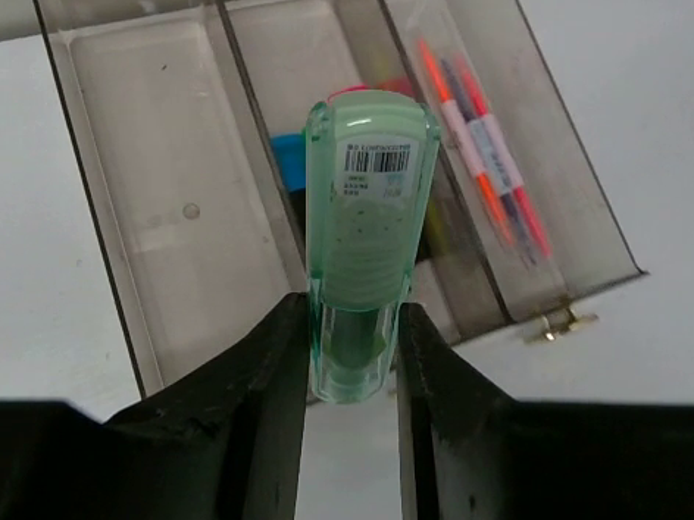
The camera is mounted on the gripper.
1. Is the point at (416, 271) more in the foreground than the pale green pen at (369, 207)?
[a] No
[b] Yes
a
